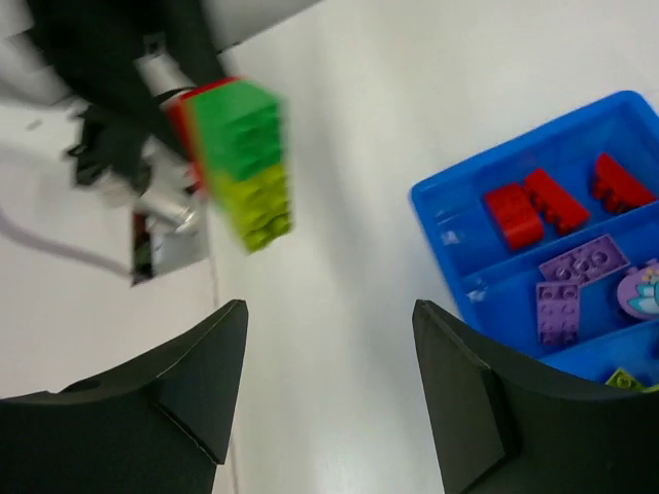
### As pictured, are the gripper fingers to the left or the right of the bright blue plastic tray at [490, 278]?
Left.

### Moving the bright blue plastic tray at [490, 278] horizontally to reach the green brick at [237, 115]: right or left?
Left.

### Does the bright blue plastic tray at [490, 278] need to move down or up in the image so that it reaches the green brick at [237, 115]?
Up.

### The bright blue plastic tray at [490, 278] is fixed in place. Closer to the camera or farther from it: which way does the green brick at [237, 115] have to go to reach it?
Farther.

